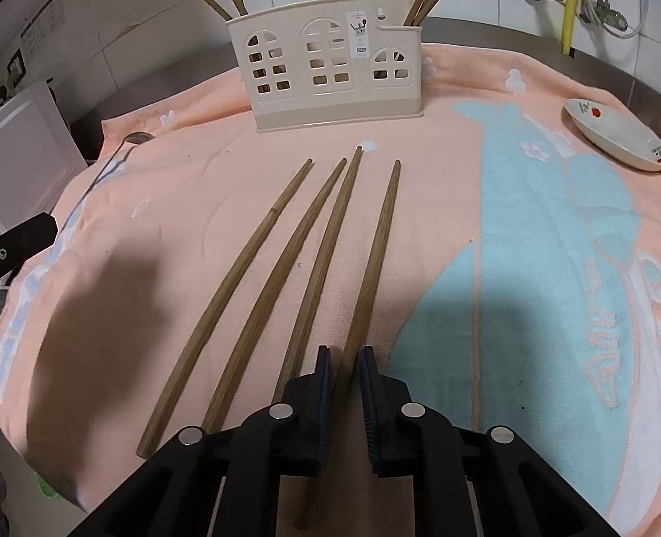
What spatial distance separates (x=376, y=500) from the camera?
85 millimetres

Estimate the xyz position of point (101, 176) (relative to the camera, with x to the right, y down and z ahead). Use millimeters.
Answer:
(-339, -140, 319)

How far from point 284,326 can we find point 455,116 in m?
0.30

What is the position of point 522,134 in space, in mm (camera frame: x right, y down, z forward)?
(210, -152, 249)

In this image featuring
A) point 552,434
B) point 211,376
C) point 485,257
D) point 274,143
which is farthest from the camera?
point 274,143

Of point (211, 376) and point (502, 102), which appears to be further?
point (502, 102)

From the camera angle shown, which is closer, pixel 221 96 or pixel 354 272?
pixel 354 272

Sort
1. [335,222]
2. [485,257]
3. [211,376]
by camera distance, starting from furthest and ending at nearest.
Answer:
1. [335,222]
2. [485,257]
3. [211,376]

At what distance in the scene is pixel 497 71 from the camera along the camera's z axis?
0.30 m

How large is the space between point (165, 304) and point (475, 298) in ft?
0.59

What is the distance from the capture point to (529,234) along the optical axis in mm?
156

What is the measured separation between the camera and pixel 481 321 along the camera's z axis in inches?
5.00

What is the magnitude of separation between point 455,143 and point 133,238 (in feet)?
1.00

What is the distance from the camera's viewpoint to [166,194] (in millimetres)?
253

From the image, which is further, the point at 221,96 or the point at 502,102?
the point at 221,96

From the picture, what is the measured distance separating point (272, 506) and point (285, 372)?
0.08m

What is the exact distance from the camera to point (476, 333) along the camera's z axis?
123 millimetres

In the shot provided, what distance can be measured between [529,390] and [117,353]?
0.751ft

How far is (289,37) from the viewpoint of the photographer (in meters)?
0.22

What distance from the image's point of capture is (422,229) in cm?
17.1

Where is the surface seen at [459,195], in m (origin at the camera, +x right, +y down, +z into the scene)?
(0.090, -0.052, 0.187)

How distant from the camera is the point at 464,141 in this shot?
24.1 cm

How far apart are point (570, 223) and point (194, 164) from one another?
35.3cm
